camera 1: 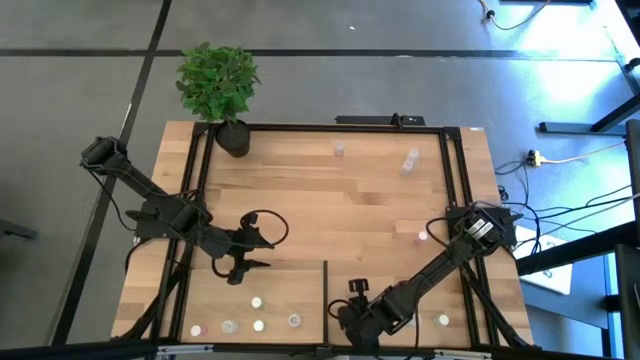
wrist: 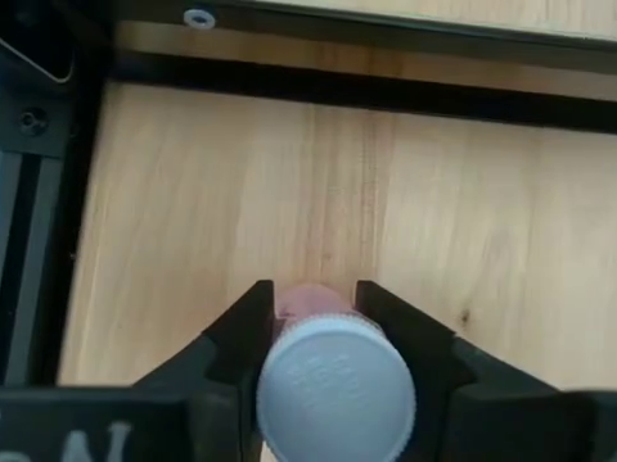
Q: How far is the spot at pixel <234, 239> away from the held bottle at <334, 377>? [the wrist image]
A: 74 millimeters
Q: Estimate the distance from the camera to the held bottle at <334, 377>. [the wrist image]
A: Looks like 66 millimeters.
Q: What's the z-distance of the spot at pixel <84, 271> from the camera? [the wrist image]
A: It's 127 millimeters away.
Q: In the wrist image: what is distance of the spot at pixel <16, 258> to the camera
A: Its depth is about 120 millimeters.
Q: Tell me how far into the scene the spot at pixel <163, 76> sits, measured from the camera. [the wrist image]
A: 128 millimeters, roughly.
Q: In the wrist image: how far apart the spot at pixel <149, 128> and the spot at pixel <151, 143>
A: Roughly 5 millimeters in a straight line.
